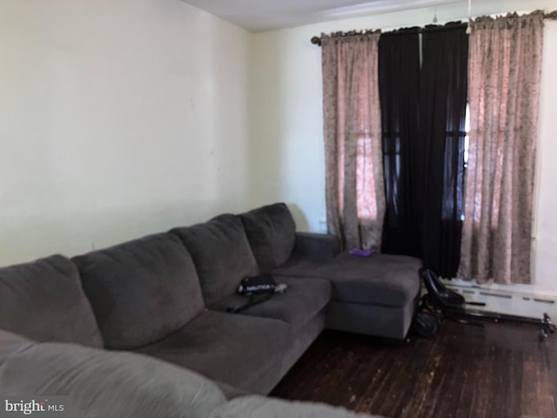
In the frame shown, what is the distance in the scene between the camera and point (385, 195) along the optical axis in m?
3.80

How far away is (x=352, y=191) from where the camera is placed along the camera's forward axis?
390cm

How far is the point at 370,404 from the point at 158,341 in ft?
3.86

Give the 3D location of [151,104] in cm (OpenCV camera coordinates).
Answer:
(-86, -70, 310)

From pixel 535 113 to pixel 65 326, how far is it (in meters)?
3.27

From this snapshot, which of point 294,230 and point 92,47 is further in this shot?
point 294,230

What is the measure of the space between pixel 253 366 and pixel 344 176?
7.31 ft

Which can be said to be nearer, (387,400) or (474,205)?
(387,400)

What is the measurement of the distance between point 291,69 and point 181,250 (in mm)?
2289

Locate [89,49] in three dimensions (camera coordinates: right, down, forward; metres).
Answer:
(-1.08, -0.91, 2.60)

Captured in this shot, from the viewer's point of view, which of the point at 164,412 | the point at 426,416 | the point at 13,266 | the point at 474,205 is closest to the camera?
the point at 164,412

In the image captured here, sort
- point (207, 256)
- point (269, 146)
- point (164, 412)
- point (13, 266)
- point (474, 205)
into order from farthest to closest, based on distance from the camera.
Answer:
point (269, 146)
point (474, 205)
point (207, 256)
point (13, 266)
point (164, 412)

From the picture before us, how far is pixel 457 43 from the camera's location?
344 centimetres

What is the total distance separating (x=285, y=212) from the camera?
3.88 meters

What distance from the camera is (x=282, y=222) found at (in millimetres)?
3756

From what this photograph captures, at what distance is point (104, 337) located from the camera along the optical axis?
204cm

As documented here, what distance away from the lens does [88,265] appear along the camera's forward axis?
2.12 m

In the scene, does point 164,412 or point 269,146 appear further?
point 269,146

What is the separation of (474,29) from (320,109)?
4.44ft

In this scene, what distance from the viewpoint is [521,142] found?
11.0 feet

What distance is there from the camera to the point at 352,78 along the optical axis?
383 cm

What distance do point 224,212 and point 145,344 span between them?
191 cm

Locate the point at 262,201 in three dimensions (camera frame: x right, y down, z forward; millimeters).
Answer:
(-158, -72, 4488)
